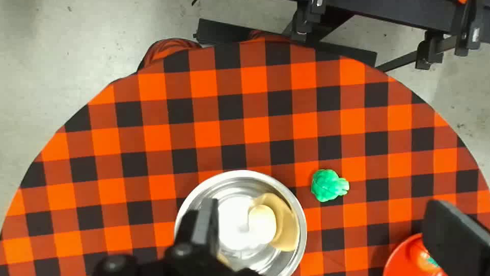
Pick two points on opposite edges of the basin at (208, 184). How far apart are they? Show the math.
Physical span ≈ 20.4 cm
Edge pixels: (193, 189), (303, 252)
Span in the image = √((303 − 193)² + (252 − 189)²) = 127 px
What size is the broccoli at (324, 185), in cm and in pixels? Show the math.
Physical span ≈ 6.2 cm
Edge pixels: (311, 185), (349, 185)
Span in the image = 349 − 311 = 38 px
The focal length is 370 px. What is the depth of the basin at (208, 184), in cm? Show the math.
Depth = focal length × physical span / span in the image = 370 × 20.4 / 127 = 59.4 cm
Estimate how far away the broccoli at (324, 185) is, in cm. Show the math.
Depth = focal length × physical span / span in the image = 370 × 6.2 / 38 = 60.4 cm
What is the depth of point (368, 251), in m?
0.671
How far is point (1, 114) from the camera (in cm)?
128.3
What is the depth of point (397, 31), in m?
1.368
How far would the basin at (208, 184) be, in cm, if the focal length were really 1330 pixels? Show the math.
Depth = focal length × physical span / span in the image = 1330 × 20.4 / 127 = 213.6 cm
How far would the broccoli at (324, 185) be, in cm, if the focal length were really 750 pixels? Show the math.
Depth = focal length × physical span / span in the image = 750 × 6.2 / 38 = 122.4 cm
